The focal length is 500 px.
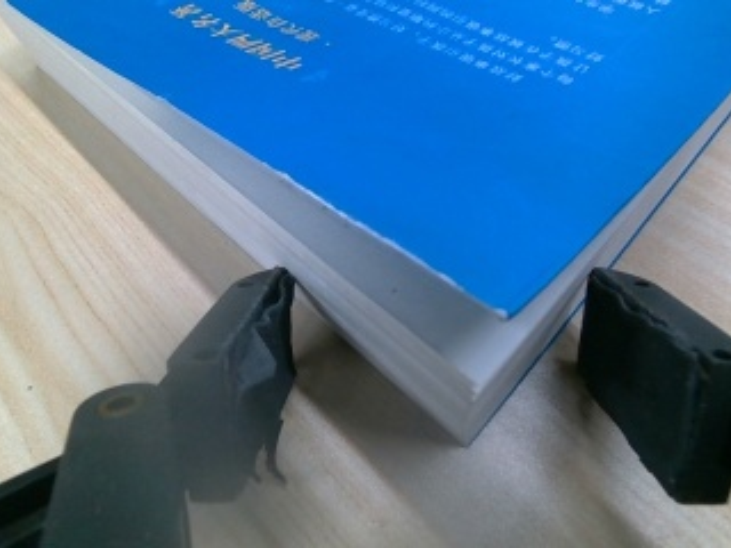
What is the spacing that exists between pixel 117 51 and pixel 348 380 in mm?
76

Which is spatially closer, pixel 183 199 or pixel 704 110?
pixel 704 110

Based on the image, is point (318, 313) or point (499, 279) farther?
point (318, 313)

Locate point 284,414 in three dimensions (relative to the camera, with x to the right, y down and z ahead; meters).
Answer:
(-0.017, 0.029, 0.105)

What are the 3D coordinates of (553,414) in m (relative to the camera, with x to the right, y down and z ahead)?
(0.039, 0.029, 0.101)

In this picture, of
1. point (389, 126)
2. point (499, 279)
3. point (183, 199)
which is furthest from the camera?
point (183, 199)

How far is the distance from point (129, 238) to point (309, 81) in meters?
0.072

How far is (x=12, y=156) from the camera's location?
143 millimetres

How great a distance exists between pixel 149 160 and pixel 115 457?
0.100 metres

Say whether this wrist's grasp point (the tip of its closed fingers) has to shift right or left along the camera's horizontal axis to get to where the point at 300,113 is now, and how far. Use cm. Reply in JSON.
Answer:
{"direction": "left", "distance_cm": 2.5}

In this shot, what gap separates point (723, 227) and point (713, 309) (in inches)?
0.95

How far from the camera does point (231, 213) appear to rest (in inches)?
3.78

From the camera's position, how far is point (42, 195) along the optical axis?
136 mm

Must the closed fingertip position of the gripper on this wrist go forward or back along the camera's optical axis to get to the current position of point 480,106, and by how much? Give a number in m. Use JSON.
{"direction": "back", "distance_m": 0.035}

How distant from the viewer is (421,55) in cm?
8.8

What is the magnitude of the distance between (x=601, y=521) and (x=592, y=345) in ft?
0.116

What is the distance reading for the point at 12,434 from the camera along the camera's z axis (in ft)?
0.350

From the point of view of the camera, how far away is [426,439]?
101 mm

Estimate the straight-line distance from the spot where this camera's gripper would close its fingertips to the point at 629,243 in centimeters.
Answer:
5.1

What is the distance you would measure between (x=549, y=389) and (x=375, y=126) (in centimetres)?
6.5

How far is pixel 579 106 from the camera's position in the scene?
0.249 feet

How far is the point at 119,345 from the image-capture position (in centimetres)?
11.5

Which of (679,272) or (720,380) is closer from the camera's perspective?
(720,380)

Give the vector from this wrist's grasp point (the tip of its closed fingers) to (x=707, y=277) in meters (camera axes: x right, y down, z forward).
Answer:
(0.066, -0.006, 0.002)

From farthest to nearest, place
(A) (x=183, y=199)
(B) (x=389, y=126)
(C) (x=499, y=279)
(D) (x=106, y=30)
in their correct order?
(A) (x=183, y=199)
(D) (x=106, y=30)
(B) (x=389, y=126)
(C) (x=499, y=279)

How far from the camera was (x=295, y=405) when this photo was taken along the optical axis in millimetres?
106

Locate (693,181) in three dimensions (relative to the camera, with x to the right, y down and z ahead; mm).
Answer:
(87, -25, 126)
